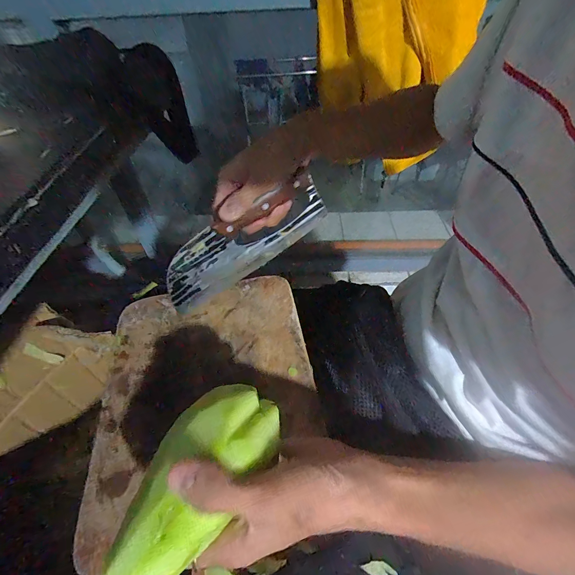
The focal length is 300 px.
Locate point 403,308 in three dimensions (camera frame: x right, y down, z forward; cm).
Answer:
(13.2, 2.4, 34.5)

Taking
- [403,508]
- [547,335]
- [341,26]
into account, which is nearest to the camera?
[403,508]

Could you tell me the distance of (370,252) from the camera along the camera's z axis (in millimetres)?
986

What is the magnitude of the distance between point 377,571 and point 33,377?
1.939 feet

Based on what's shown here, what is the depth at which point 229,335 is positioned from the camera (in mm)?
382

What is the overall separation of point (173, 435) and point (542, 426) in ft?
0.903

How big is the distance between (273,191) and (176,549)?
30.7cm

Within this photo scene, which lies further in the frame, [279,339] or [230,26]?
[230,26]

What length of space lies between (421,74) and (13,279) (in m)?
0.636

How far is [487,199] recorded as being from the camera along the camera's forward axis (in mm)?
263

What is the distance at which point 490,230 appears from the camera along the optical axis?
262 millimetres

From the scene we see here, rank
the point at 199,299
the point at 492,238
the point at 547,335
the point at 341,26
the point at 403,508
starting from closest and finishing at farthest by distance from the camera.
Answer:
the point at 403,508
the point at 547,335
the point at 492,238
the point at 199,299
the point at 341,26

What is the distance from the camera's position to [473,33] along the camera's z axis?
18.85 inches

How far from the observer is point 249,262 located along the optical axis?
0.389 metres

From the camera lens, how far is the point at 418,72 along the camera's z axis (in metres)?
0.512

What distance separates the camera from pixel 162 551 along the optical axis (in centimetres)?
17.5

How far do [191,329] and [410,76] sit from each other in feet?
1.795

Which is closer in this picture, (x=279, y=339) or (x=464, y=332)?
(x=464, y=332)

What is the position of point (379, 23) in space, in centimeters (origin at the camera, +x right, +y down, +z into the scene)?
(14.4, -41.4, 47.6)

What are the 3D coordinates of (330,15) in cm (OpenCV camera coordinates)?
(7.2, -45.0, 50.1)

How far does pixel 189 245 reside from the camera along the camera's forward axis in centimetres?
35.0

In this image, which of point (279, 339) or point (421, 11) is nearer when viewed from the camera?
point (279, 339)

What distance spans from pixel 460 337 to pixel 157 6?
50.7cm
